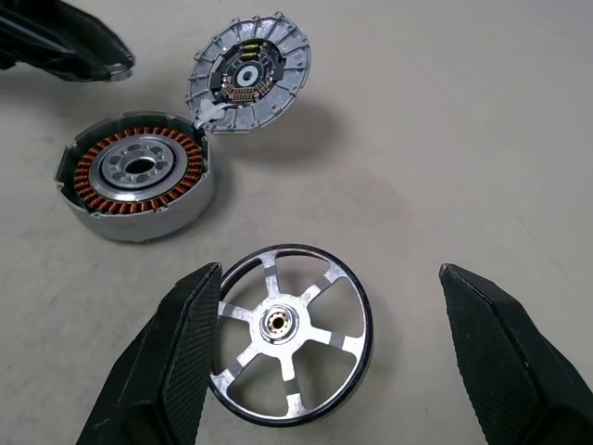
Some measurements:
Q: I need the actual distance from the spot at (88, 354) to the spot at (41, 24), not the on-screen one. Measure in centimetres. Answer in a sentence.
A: The estimated distance from the spot at (41, 24) to the spot at (88, 354) is 16.7 centimetres.
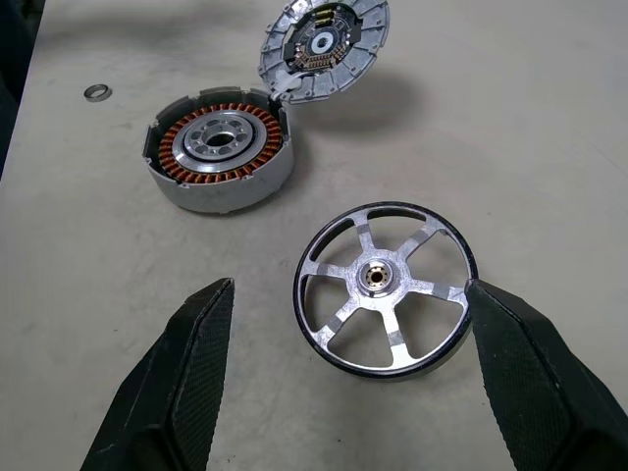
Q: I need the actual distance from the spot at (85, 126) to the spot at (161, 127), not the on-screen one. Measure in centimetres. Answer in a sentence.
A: The estimated distance from the spot at (161, 127) to the spot at (85, 126) is 7.4 centimetres.
